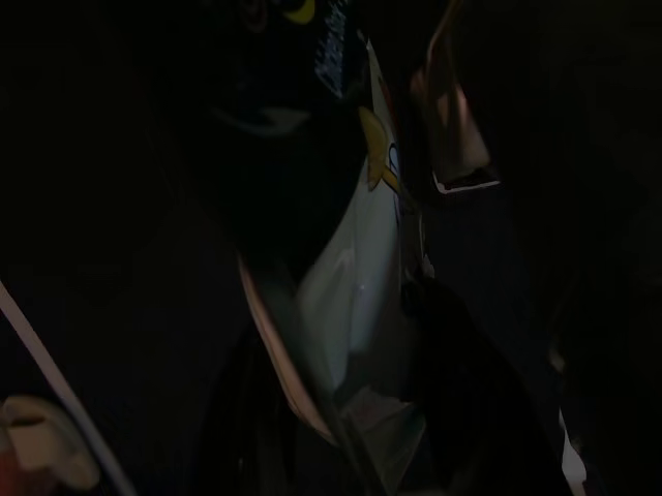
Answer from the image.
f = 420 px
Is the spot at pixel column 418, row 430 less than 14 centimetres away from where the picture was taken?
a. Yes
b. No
a
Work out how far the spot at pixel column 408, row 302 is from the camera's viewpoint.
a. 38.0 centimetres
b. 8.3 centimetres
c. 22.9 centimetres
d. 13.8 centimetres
b
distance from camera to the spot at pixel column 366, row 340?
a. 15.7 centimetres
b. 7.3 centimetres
b
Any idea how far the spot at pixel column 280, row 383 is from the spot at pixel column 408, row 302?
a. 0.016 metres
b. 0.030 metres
b
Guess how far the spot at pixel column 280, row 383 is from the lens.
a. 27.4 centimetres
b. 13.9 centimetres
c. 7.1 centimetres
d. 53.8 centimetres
c
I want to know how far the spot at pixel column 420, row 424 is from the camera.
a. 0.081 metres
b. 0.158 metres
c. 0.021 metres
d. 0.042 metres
a
